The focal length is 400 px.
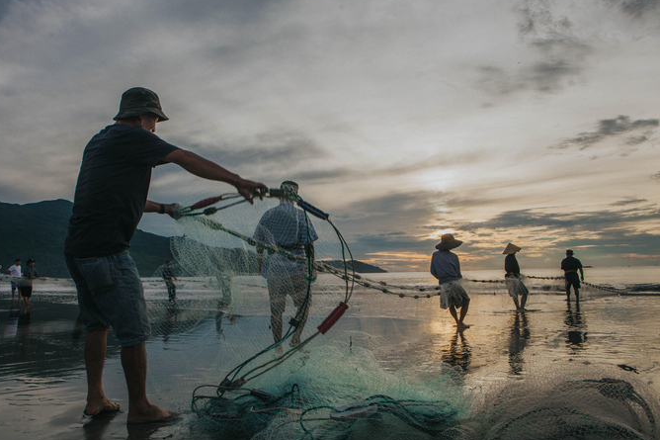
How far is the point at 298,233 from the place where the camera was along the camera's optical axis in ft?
12.0

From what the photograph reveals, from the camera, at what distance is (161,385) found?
383cm

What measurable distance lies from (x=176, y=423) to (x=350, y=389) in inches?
46.9

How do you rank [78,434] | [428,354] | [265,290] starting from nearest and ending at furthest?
1. [78,434]
2. [265,290]
3. [428,354]

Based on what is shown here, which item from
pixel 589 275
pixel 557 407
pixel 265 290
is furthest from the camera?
pixel 589 275

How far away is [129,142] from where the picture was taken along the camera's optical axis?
105 inches

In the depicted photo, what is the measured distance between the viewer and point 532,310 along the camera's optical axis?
42.0 feet

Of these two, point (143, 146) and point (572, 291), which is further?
point (572, 291)

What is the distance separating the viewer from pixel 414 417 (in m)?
2.17

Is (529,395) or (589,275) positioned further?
(589,275)

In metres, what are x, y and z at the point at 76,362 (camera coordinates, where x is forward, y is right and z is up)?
(5.03, -3.19, -1.79)

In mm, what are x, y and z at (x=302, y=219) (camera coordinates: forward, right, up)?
(3557, -245, 8)

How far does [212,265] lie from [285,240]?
0.68 m

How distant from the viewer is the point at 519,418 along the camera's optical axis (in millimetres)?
1980

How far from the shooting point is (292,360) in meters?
3.22

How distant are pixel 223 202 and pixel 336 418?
1.90 metres

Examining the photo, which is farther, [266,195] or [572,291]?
[572,291]

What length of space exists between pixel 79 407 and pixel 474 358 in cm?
448

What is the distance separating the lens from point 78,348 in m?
6.09

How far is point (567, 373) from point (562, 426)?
97cm

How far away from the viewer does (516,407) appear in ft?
7.03

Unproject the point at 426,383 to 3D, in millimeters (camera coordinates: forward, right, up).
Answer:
(2896, 677, -1154)

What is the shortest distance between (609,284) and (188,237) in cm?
3533
